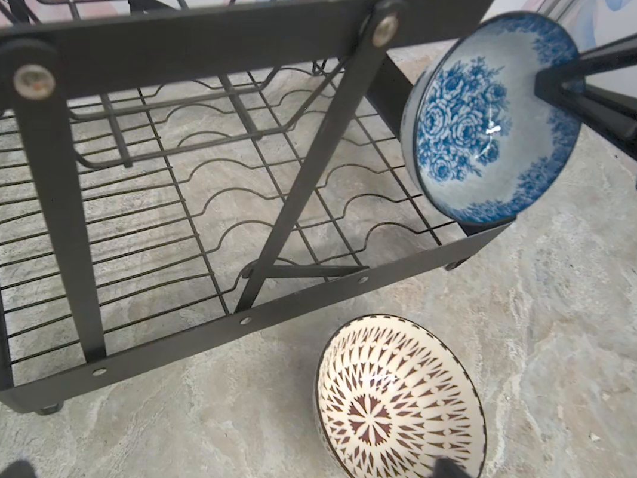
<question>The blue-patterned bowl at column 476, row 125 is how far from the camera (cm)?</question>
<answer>32.7 cm</answer>
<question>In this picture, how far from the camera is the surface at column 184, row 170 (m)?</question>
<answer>0.369 m</answer>
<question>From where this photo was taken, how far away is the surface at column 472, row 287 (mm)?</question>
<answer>425 mm</answer>
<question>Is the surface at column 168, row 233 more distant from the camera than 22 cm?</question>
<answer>Yep</answer>
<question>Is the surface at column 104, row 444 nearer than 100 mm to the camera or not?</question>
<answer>Nope</answer>
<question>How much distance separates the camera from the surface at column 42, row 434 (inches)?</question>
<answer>9.1 in</answer>
